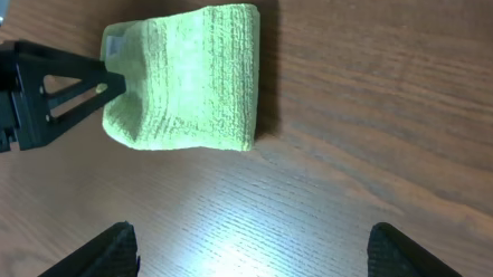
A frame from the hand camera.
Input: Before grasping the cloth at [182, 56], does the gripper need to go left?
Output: yes
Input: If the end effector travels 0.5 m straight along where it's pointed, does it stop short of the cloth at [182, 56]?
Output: no
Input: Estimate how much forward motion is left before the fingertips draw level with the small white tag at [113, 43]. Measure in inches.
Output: 10.4 in
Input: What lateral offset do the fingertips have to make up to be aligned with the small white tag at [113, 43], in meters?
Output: left 0.128 m
